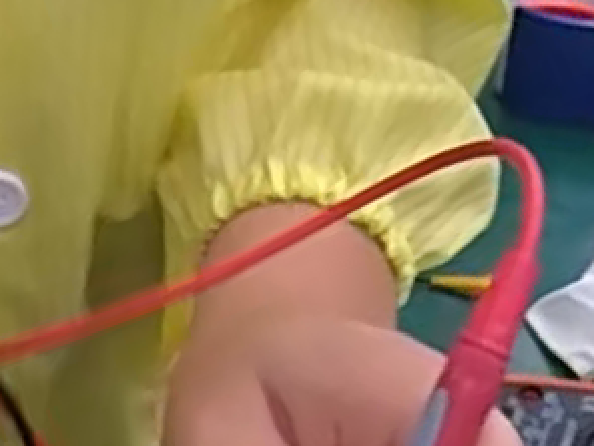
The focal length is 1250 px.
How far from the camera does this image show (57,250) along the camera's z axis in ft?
1.20

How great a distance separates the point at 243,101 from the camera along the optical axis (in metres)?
0.35

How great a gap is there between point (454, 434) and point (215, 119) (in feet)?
0.53

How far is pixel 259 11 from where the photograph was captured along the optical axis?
0.39 metres

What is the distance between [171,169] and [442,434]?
17.5 centimetres

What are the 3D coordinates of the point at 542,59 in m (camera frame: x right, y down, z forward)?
(0.164, -0.109, 0.838)

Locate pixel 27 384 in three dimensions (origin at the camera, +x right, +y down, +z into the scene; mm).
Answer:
(-86, 52, 399)

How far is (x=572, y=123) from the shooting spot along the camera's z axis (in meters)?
0.85

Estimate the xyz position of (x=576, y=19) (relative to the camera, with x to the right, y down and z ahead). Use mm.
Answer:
(184, -134, 827)

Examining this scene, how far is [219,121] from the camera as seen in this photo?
35.3 cm

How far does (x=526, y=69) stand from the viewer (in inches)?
33.37

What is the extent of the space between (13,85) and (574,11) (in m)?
0.58

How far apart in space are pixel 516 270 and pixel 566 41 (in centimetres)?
63.6

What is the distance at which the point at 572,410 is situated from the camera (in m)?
0.51

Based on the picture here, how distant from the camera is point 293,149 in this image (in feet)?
1.12

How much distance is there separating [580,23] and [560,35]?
15 mm

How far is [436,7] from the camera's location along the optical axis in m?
0.42

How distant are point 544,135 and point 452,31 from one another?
43.2 cm
